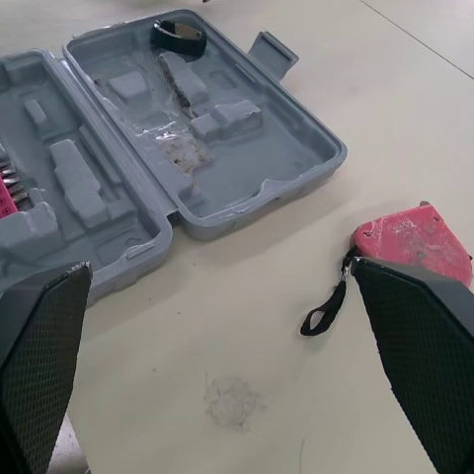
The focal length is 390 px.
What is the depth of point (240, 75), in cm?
29.5
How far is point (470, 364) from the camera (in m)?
0.062
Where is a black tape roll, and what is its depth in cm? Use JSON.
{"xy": [180, 39], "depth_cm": 29.9}
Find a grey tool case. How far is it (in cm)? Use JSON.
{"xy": [127, 137], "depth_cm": 24.4}
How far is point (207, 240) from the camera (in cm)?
23.0
